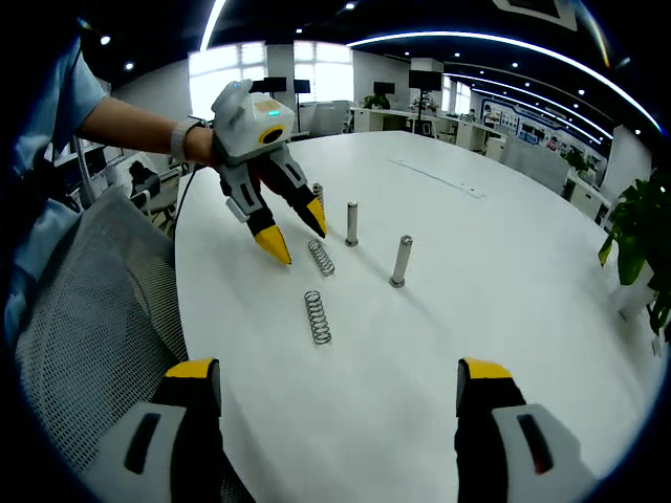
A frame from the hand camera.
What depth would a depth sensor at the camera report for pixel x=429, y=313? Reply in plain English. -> The camera's distance to pixel x=429, y=313 comes out to 20.4 cm.
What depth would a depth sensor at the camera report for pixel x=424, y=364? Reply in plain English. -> The camera's distance to pixel x=424, y=364 comes out to 16.5 cm.
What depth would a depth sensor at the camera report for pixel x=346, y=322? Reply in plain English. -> The camera's distance to pixel x=346, y=322 comes out to 20.2 cm.
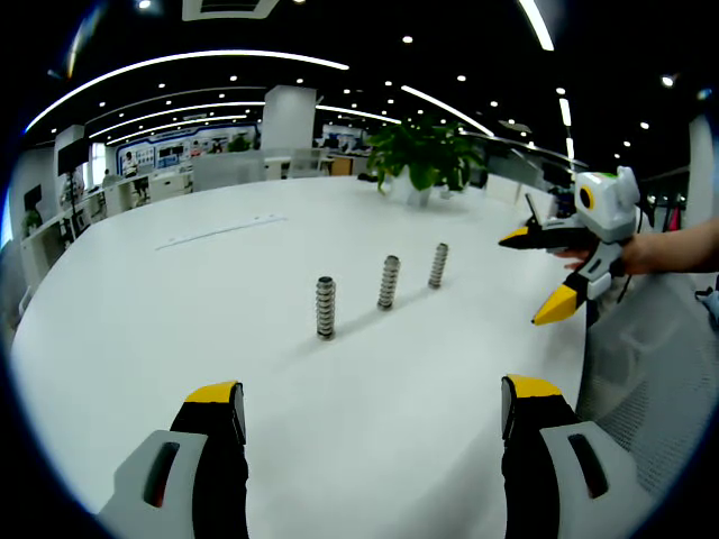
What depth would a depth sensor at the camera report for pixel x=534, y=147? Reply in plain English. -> The camera's distance to pixel x=534, y=147 comes out to 467.0 cm.
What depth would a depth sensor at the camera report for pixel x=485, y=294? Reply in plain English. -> The camera's distance to pixel x=485, y=294 comes out to 30.0 cm.
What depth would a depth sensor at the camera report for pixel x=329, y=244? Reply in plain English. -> The camera's distance to pixel x=329, y=244 comes out to 39.3 cm.
